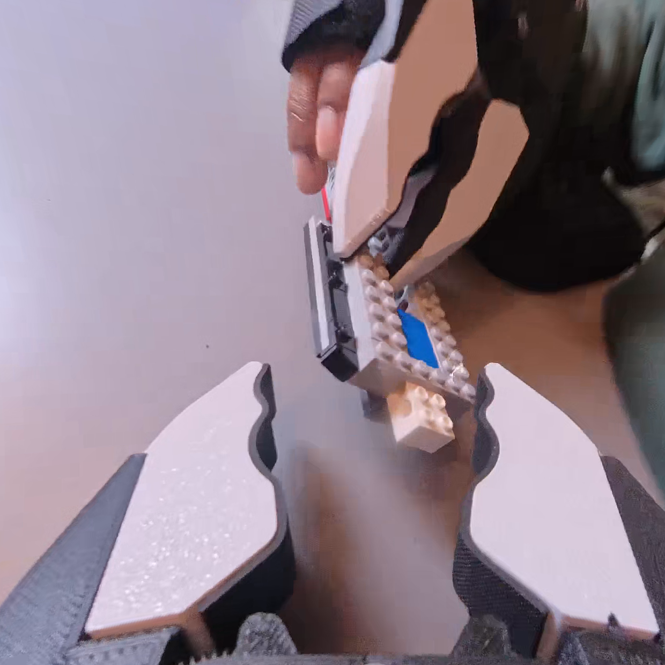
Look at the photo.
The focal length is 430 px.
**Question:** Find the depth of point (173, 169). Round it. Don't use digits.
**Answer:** Twenty-two centimetres.

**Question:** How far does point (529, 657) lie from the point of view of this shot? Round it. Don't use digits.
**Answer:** Six centimetres.

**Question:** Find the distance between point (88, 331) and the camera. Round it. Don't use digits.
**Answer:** Sixteen centimetres.

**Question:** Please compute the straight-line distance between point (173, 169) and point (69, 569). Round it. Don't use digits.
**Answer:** Nineteen centimetres.

